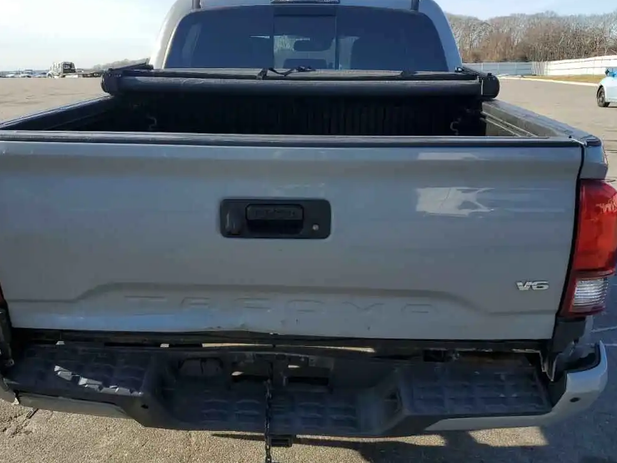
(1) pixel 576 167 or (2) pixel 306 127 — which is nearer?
(1) pixel 576 167

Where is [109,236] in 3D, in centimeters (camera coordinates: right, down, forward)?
(-68, 2, 203)

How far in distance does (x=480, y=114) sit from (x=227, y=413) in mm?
2106

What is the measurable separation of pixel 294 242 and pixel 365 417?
74 centimetres

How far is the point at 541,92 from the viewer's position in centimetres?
3015

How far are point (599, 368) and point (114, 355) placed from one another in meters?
1.80

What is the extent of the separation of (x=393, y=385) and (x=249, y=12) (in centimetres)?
314

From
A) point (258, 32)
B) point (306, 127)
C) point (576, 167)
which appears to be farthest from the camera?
point (258, 32)

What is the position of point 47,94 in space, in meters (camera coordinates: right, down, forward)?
(-11.82, -6.17, 27.03)

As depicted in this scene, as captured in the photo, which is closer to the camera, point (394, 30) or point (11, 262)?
point (11, 262)

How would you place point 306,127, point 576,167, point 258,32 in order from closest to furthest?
1. point 576,167
2. point 306,127
3. point 258,32

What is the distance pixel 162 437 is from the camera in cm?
314

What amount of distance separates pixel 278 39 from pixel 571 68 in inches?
2451

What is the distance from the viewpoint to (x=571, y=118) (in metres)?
17.9

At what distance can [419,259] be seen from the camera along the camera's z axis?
2.03 m

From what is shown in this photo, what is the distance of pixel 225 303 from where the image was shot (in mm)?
2145

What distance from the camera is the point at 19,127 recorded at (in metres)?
2.30

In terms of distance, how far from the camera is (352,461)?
2.96 m

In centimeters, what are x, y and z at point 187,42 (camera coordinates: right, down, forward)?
(-89, -138, 439)

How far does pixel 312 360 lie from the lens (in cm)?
228

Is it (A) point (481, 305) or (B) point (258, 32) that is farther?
(B) point (258, 32)

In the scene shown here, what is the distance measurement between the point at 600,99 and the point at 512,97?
5074mm

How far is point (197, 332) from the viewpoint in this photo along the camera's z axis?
2.18 metres
